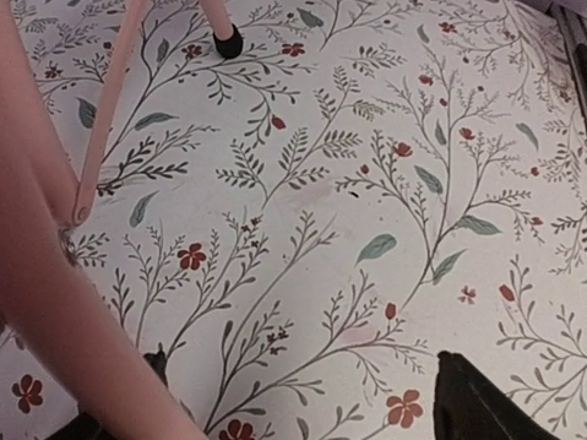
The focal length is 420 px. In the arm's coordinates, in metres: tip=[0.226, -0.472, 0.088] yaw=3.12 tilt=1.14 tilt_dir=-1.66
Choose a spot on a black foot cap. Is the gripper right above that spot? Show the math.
Black foot cap: pixel (229, 48)
Where the gripper would land: (275, 411)
Offset right in the picture ~ -0.043 m
Offset up in the picture ~ 0.225 m
Picture right, in the arm's axes = (cos(yaw), sin(yaw)) = (cos(3.12), sin(3.12)) = (-1.000, 0.022)
Picture up, in the arm's axes = (-sin(yaw), cos(yaw)) = (-0.022, -1.000)
Move = offset right * picture right + offset up * picture up = -0.043 * (-1.000, 0.022) + 0.225 * (-0.022, -1.000) = (0.038, -0.226) m
Goal = tip + move = (0.226, -0.472) + (0.038, -0.226) = (0.264, -0.698) m
Length of the move = sqrt(0.038**2 + (-0.226)**2) = 0.229 m
Lined up (within 0.02 m)? 0.229 >= 0.02, so no
